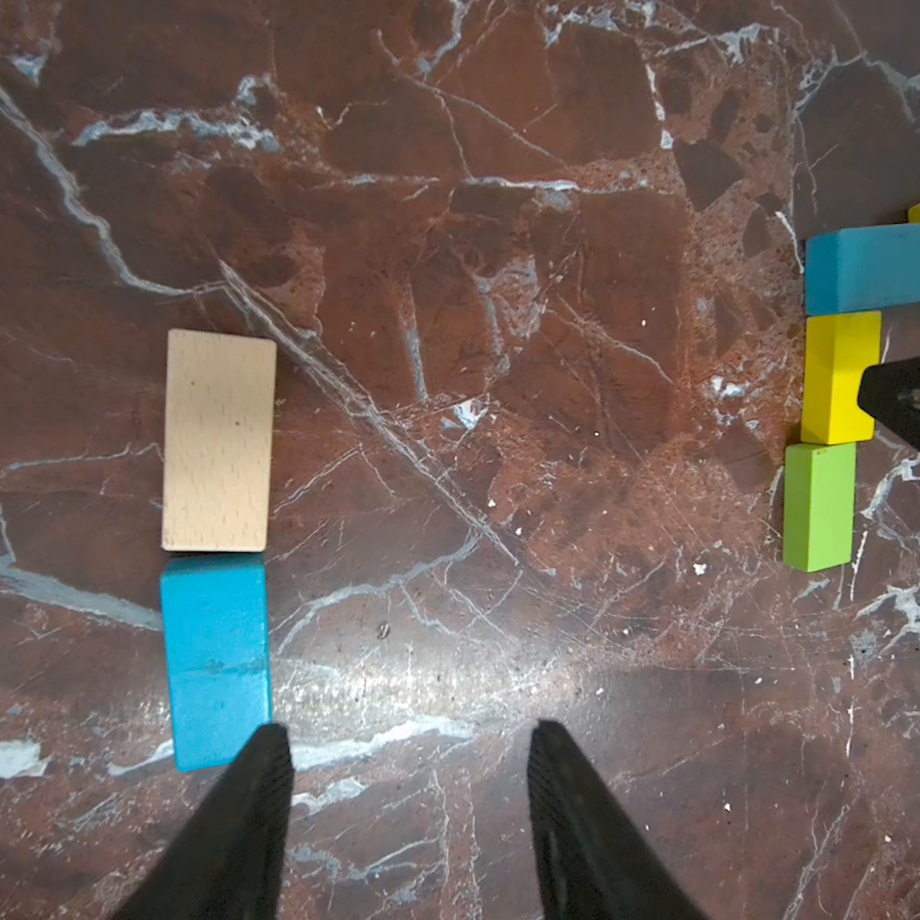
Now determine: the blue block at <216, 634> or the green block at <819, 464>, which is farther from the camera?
green block
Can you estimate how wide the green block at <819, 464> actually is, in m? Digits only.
0.028
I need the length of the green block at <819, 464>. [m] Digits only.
0.050
